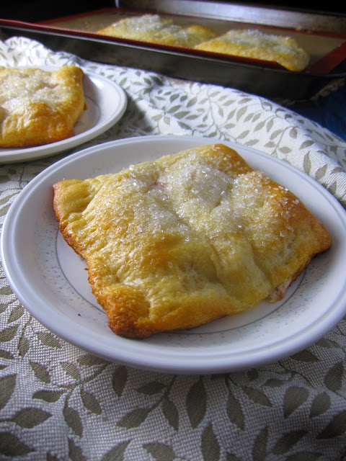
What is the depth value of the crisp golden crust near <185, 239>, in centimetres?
24.2 cm
